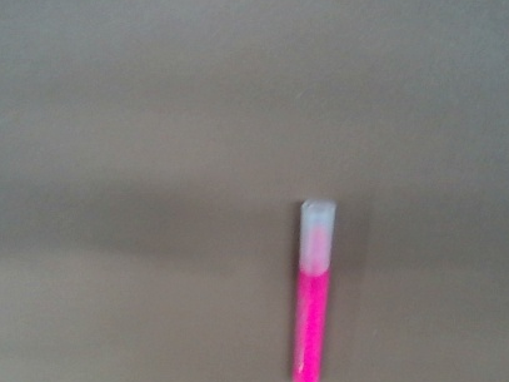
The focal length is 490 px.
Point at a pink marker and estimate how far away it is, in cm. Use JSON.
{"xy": [317, 212], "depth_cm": 23.0}
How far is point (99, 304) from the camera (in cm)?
28.0
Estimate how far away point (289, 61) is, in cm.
19.6
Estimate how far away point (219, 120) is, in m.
0.212
